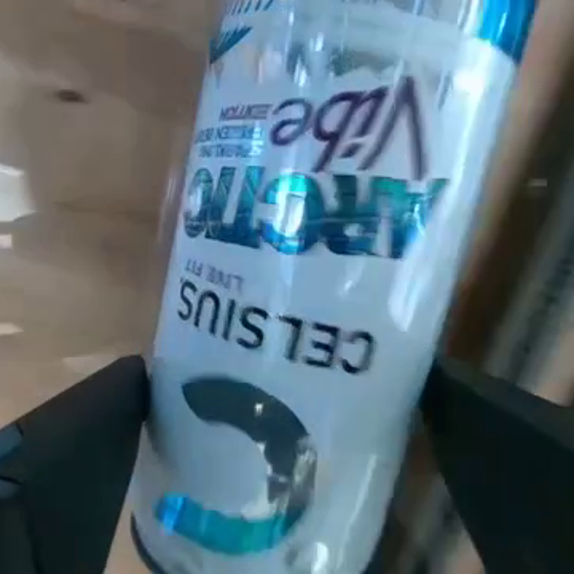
What's the spacing between the jaw tips and the soda can? Answer in a sentence.

The soda can sits 3.3 cm from the gripper's fingertips.

